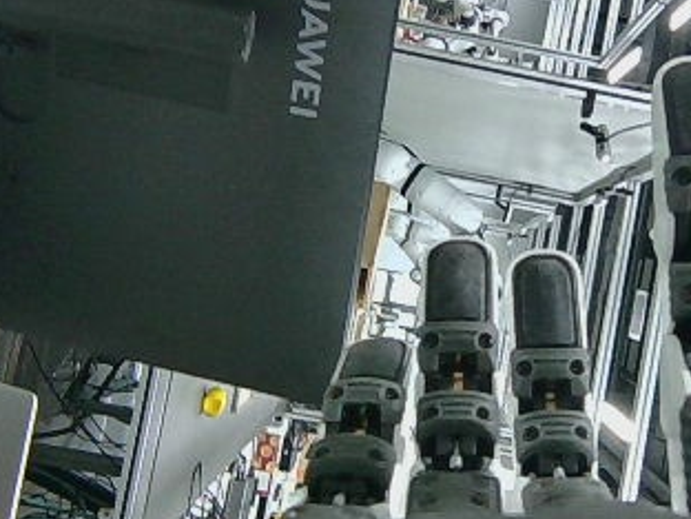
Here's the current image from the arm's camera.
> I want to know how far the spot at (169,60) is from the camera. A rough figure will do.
0.70 metres
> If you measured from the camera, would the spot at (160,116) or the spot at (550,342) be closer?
the spot at (550,342)
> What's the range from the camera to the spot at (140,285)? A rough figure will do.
0.78 metres
